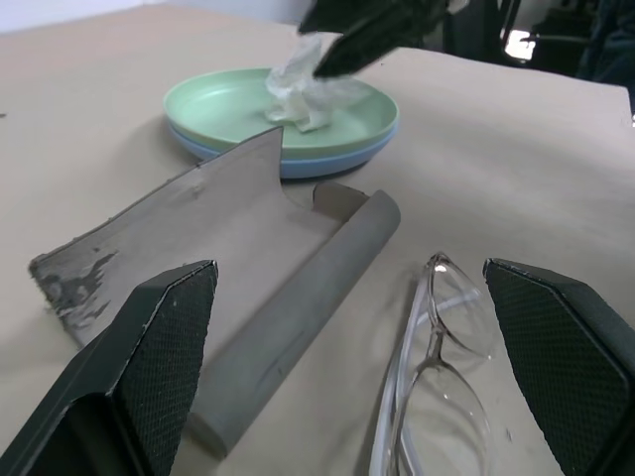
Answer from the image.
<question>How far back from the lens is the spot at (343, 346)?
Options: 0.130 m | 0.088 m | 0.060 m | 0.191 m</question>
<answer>0.191 m</answer>
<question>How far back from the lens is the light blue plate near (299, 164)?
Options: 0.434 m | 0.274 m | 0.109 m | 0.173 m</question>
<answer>0.274 m</answer>
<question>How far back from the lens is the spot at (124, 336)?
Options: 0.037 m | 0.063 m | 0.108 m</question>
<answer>0.063 m</answer>
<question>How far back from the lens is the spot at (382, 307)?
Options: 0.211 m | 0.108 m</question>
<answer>0.211 m</answer>
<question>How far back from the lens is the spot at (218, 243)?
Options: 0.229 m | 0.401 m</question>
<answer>0.229 m</answer>
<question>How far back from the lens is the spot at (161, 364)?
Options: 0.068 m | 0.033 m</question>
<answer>0.068 m</answer>
